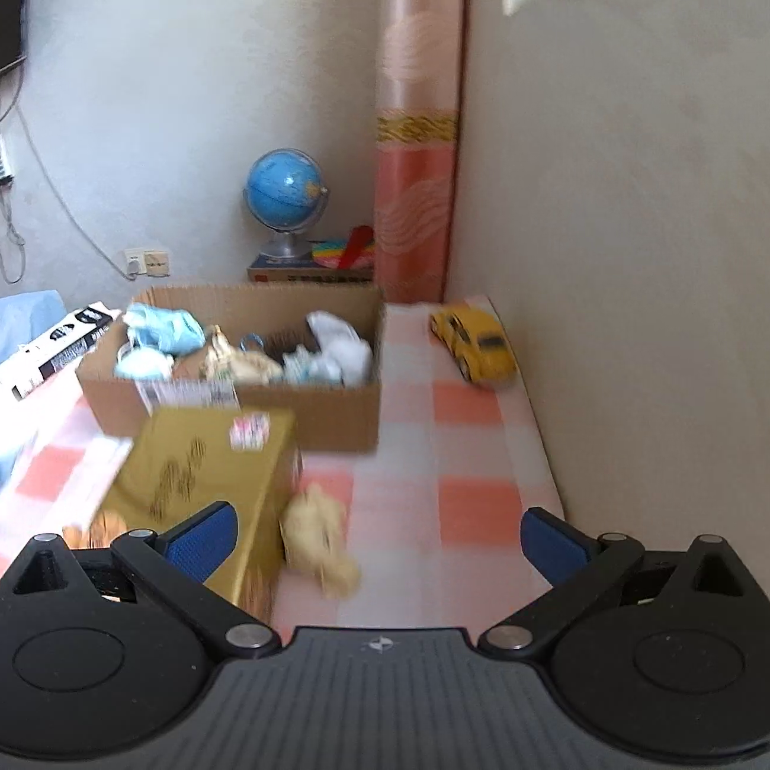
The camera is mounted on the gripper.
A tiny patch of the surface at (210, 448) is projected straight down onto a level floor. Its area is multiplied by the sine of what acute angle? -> 88 deg
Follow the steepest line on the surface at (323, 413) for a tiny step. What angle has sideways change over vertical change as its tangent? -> 4 deg
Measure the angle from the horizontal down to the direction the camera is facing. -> 36 deg
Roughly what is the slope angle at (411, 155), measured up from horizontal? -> 89 deg
